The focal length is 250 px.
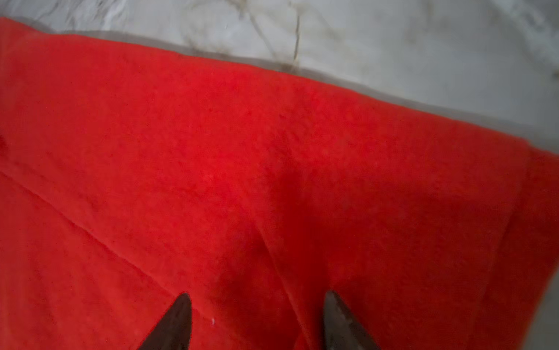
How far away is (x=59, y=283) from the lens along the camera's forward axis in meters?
0.14

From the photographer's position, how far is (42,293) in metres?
0.15

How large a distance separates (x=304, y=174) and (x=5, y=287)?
22.0cm

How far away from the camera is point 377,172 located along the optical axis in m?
0.10

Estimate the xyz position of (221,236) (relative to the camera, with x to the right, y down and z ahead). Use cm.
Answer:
(-2.8, 2.7, 11.7)

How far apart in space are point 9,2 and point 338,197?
448mm

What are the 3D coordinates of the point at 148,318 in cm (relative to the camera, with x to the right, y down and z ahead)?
(-6.6, 6.8, 12.2)

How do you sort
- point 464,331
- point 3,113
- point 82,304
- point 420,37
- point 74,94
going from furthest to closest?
point 3,113 > point 74,94 > point 82,304 > point 420,37 > point 464,331

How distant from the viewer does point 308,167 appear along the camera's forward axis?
11.0 centimetres

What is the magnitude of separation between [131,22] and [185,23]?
5.8 cm

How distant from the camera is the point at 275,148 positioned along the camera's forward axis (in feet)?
0.37

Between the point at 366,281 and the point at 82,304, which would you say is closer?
the point at 366,281

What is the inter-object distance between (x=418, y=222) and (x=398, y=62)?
0.07m

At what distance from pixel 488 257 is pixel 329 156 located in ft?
0.20

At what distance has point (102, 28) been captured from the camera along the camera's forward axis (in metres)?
0.19

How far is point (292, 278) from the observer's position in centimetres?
10.2

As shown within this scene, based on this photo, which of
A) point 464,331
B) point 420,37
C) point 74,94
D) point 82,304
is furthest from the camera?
point 74,94

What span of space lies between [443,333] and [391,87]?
90mm

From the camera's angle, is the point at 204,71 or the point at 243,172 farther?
the point at 204,71

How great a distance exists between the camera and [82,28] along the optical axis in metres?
0.20

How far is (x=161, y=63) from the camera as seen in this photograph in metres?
0.15

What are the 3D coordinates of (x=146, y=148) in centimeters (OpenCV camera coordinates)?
(-8.1, -1.5, 14.3)

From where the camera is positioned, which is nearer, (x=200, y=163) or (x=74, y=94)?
(x=200, y=163)
